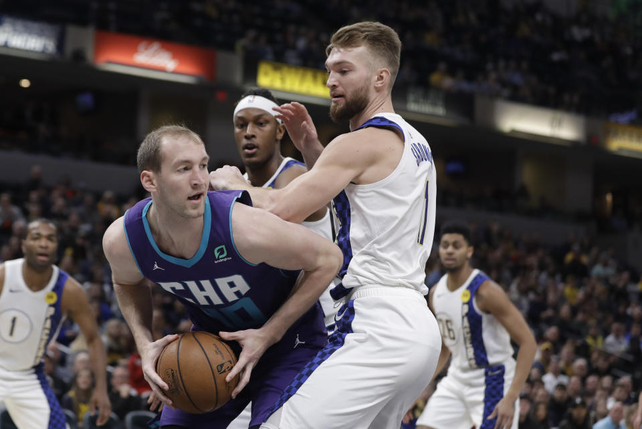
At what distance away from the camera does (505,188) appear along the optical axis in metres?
26.4

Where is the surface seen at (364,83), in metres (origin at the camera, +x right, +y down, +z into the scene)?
(0.19, -0.56, 3.37)

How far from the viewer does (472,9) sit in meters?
26.3

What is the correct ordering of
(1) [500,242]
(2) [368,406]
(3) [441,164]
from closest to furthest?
(2) [368,406] → (1) [500,242] → (3) [441,164]

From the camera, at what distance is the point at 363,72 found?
3361 millimetres

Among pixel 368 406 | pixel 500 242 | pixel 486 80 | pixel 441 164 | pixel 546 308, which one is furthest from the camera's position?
pixel 441 164

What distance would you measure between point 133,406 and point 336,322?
205 inches

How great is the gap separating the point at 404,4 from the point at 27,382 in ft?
65.9

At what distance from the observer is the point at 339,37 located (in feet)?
11.2

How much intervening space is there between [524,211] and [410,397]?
21.8 meters

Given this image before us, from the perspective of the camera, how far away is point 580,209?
88.9 ft

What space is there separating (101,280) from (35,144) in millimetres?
7303

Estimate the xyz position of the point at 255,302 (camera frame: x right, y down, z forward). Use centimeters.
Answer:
(-29, 39, 349)

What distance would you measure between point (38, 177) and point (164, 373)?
11848 mm

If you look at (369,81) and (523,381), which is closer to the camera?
(369,81)

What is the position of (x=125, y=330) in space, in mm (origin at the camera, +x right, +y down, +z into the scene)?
(-2365, 1399, 9570)

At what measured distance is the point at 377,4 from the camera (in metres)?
23.5

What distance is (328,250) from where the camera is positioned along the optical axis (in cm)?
328

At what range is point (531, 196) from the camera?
90.9ft

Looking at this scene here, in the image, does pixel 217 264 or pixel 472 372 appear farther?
pixel 472 372

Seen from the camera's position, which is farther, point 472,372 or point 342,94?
point 472,372

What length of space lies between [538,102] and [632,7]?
405 inches

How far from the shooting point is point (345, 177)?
3.13 metres
